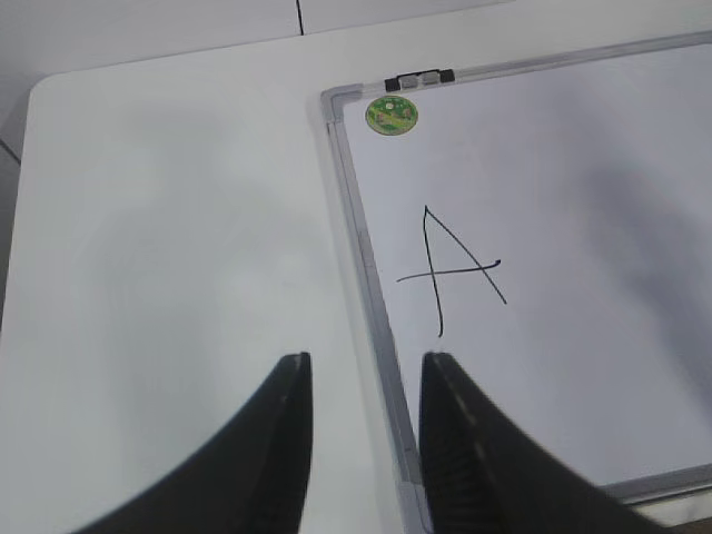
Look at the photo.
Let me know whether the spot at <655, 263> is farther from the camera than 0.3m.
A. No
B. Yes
B
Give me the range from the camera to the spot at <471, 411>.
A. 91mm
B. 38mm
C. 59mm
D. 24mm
A
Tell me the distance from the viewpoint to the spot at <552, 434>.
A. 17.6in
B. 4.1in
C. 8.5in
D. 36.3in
A
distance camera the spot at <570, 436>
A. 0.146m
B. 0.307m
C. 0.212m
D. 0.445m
D
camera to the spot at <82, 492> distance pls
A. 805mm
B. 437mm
B
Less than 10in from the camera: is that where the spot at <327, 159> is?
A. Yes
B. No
B
